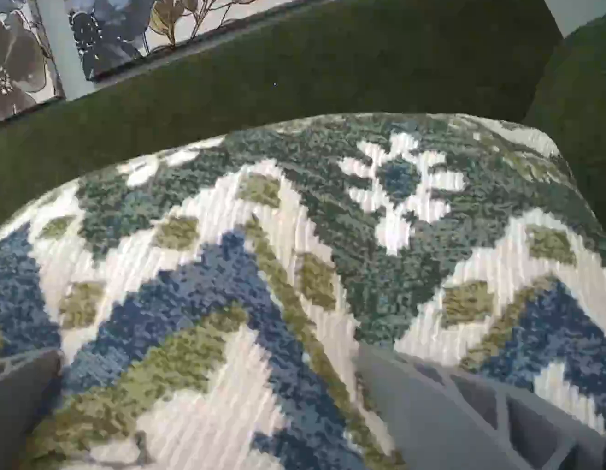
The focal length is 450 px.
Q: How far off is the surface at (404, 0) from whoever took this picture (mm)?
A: 655
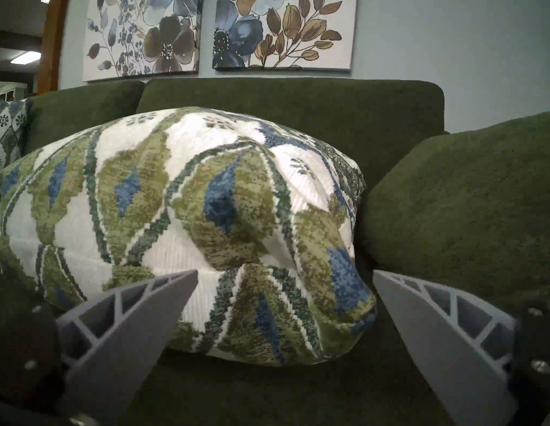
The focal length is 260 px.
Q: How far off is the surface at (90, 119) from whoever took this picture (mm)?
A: 887
